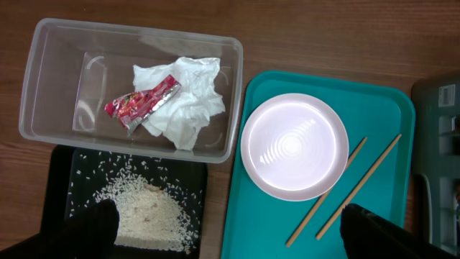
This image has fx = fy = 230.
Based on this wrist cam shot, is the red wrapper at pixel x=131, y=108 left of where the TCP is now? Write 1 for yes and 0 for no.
1
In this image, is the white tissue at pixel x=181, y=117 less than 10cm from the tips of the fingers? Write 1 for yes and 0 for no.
0
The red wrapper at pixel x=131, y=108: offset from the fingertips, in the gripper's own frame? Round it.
17cm left, then 7cm down, then 31cm forward.
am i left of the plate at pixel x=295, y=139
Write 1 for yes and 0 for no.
1
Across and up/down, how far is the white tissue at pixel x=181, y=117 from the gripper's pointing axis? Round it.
9cm left, then 9cm down.
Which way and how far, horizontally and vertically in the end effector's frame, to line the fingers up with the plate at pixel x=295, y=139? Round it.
12cm right, then 13cm down.
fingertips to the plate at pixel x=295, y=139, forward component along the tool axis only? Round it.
30cm.
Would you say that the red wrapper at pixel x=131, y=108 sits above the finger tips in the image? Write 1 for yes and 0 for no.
1.
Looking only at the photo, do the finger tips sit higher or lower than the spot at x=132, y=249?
Higher.
